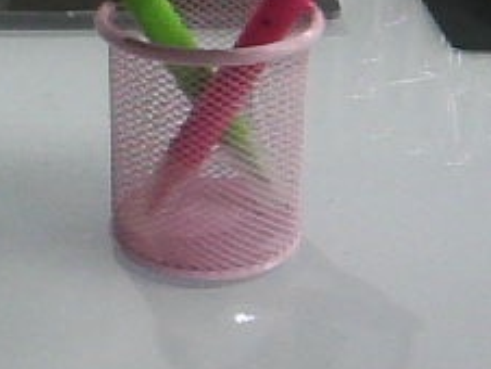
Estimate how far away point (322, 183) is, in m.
0.506
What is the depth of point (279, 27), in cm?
42.4
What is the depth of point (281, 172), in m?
0.416
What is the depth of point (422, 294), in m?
0.421
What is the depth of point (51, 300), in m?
0.420
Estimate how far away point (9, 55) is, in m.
0.664
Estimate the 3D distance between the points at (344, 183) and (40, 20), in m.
0.269
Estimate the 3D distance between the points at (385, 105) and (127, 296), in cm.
23.3
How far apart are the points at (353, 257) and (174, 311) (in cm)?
8.4
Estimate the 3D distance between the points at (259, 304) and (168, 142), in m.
0.074
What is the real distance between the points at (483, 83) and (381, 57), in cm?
6.7
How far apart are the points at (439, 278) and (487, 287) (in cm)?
1.9
